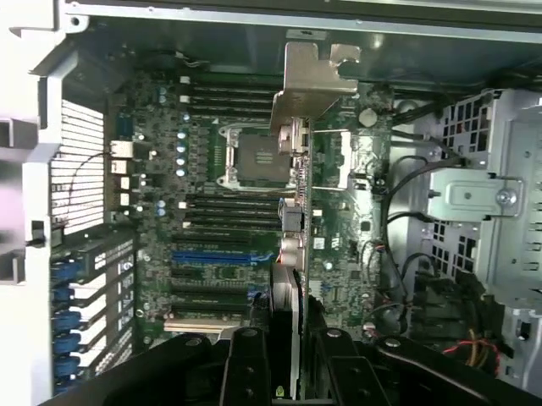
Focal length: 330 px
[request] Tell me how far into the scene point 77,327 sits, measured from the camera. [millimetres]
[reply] 276 mm
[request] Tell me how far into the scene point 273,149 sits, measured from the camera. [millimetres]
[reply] 372 mm
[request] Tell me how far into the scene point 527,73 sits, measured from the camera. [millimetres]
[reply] 291 mm
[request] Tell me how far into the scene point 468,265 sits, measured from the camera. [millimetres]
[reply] 324 mm
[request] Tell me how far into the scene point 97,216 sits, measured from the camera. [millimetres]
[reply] 330 mm
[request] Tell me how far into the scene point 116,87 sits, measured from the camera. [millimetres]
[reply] 317 mm
